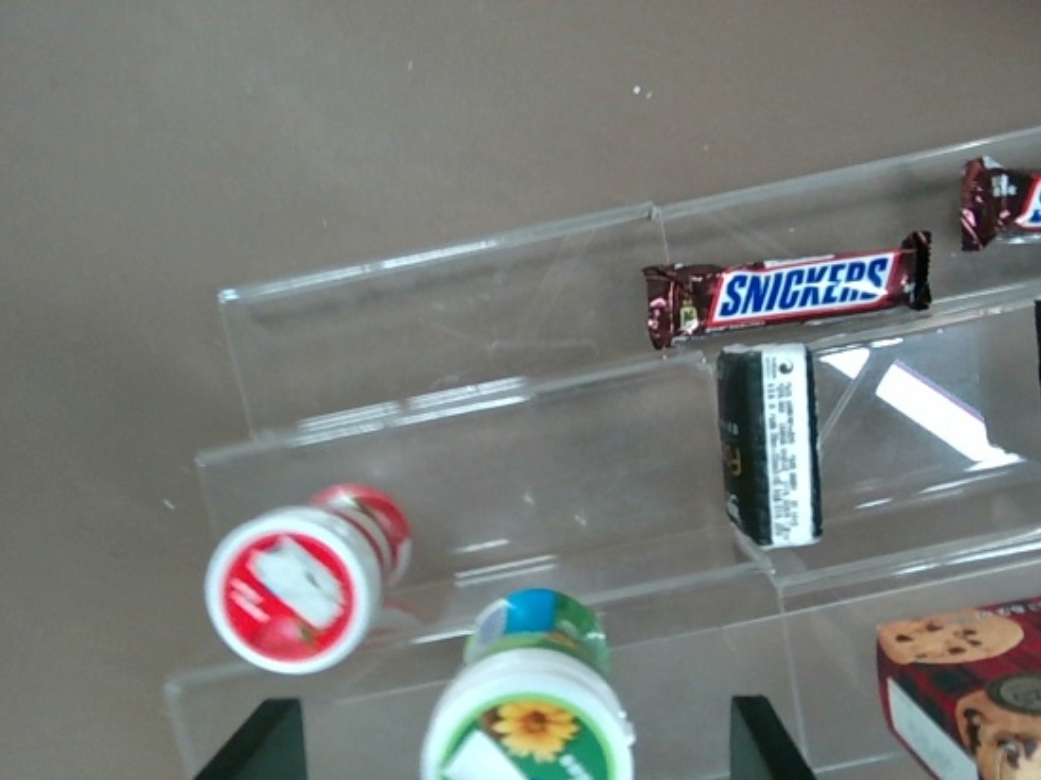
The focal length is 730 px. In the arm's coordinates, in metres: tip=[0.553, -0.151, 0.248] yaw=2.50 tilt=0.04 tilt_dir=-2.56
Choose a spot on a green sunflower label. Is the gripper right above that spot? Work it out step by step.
Green sunflower label: at (529, 775)
Going straight down, the gripper lands at: (528, 638)
Offset right in the picture ~ 0.000 m
Offset up in the picture ~ -0.030 m
Picture right, in the arm's axes = (cos(yaw), sin(yaw)) = (cos(2.50), sin(2.50)) = (-0.801, 0.598)
Picture up, in the arm's axes = (-sin(yaw), cos(yaw)) = (-0.598, -0.801)
Move = offset right * picture right + offset up * picture up = 0.000 * (-0.801, 0.598) + (-0.030) * (-0.598, -0.801) = (0.018, 0.024) m
New position = tip + move = (0.553, -0.151) + (0.018, 0.024) = (0.571, -0.127) m
Distance to move = sqrt(0.018**2 + 0.024**2) = 0.030 m
Lined up (within 0.02 m)? 0.030 >= 0.02, so no
